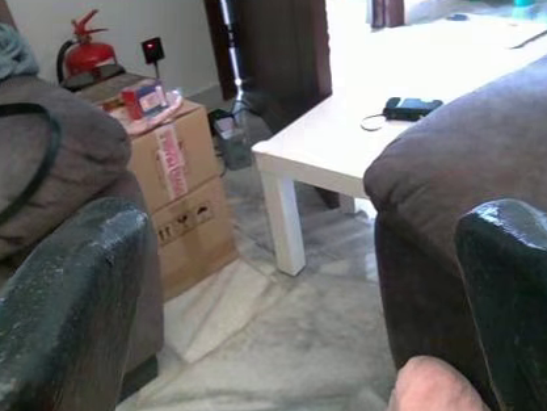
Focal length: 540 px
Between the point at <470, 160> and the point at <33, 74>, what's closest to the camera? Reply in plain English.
Of the point at <470, 160> and the point at <33, 74>, the shallower in depth is the point at <470, 160>.
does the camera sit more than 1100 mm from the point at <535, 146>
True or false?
False
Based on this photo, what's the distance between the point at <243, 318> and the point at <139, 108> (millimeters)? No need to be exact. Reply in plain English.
The point at <243, 318> and the point at <139, 108> are 499 mm apart.
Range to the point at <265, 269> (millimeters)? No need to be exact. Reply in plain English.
The camera sees the point at <265, 269> at a depth of 1287 mm.
